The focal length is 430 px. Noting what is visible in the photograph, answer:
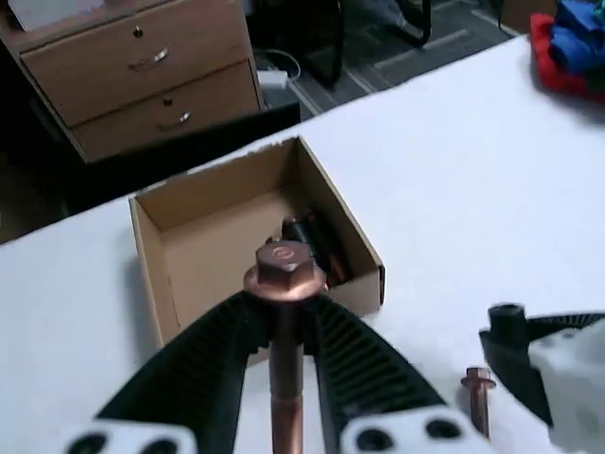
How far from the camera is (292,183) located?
48.0 cm

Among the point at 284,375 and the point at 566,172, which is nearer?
the point at 284,375

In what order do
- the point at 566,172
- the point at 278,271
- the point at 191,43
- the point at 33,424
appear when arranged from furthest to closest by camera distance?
the point at 191,43 > the point at 566,172 > the point at 33,424 > the point at 278,271

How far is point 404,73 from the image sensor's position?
6.064ft

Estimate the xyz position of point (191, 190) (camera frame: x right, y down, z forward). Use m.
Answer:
(-0.116, -0.038, 0.443)

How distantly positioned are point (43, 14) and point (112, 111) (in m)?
0.36

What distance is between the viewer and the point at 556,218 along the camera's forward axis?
39.1 centimetres

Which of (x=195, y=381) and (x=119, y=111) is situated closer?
(x=195, y=381)

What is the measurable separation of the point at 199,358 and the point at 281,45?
2.26 meters

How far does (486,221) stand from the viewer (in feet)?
1.33

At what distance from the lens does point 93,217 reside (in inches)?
19.11

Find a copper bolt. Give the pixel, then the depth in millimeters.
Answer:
[285,285], 121 millimeters

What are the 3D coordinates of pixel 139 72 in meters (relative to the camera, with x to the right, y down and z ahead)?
(-0.515, -0.485, 1.346)

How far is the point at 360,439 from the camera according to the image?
7.3 cm

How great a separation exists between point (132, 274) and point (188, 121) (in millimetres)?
1145

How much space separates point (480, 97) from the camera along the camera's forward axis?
0.53 meters

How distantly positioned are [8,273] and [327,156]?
368 mm

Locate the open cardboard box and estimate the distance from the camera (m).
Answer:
(152, 260), 0.391 m

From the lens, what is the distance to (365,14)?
2272 millimetres
